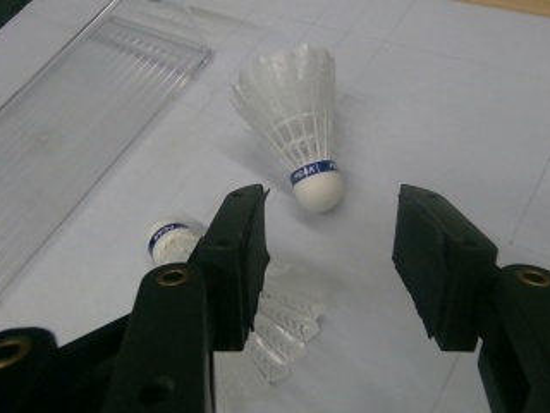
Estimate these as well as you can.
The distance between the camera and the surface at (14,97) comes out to 34 centimeters.
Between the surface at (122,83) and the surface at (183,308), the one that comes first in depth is the surface at (183,308).
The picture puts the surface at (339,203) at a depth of 20 centimeters.
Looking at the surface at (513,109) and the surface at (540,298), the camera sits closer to the surface at (540,298).
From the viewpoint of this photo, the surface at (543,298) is 6 centimeters away.
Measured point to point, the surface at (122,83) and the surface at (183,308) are 29 centimeters apart.
